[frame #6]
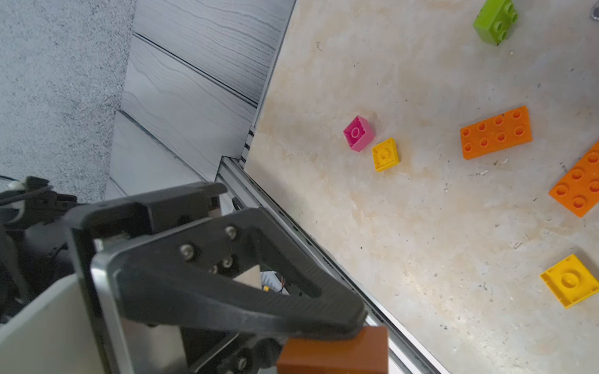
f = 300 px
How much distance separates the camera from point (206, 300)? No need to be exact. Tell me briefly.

About 10 cm.

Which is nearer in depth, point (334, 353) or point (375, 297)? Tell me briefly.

It looks like point (334, 353) is nearer.

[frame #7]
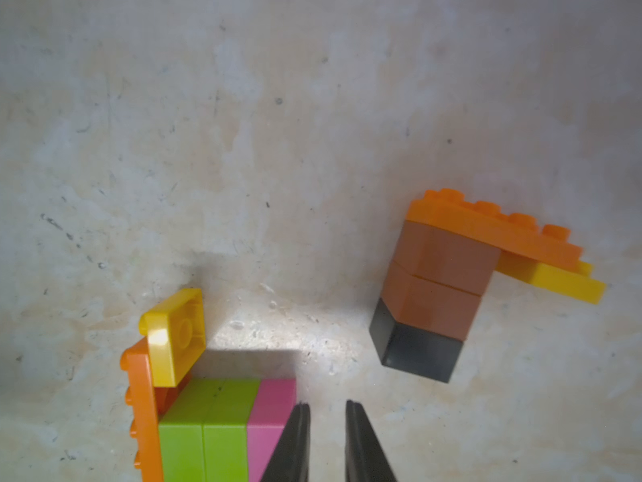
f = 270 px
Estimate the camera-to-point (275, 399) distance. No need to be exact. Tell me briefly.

Point (275, 399) sits about 13 cm away.

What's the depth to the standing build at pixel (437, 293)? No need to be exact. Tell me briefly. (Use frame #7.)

That's 10 cm.

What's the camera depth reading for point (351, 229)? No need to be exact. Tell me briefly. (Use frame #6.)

42 cm.

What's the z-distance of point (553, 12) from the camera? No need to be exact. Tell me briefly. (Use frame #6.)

Somewhere near 26 cm.

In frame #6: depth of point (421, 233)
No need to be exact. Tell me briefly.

Estimated at 34 cm.

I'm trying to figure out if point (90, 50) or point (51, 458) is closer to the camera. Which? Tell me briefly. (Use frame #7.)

It looks like point (90, 50) is nearer.

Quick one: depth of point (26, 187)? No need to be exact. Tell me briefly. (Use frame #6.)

Looks like 21 cm.

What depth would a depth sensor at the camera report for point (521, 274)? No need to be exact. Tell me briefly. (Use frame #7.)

Roughly 11 cm.

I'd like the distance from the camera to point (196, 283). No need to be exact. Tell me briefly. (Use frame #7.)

Point (196, 283) sits about 14 cm away.

